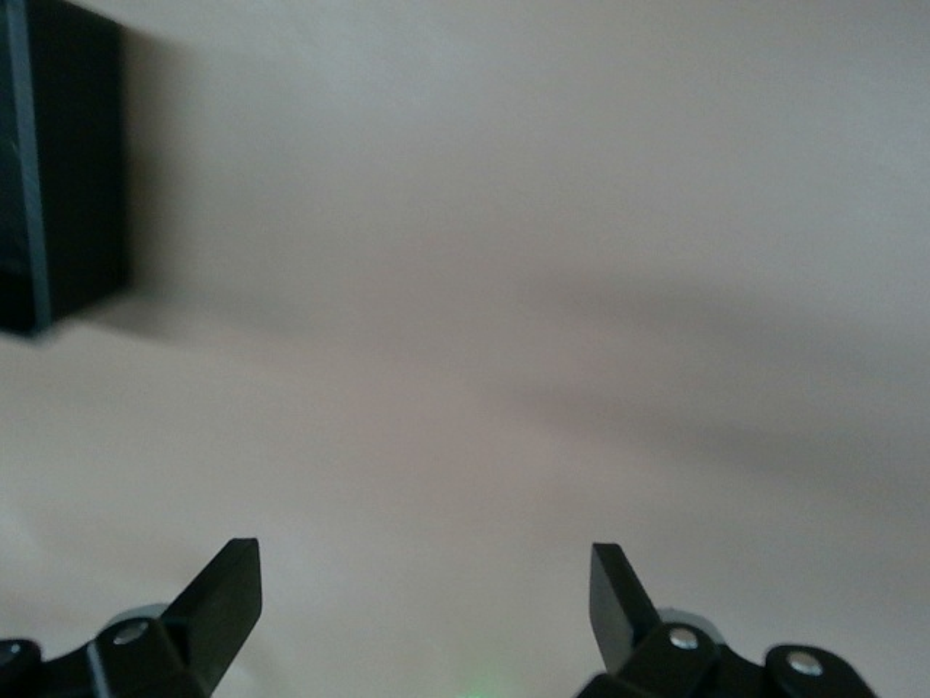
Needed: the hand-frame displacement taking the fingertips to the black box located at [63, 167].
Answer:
Left: 28 centimeters, up: 16 centimeters, forward: 26 centimeters.
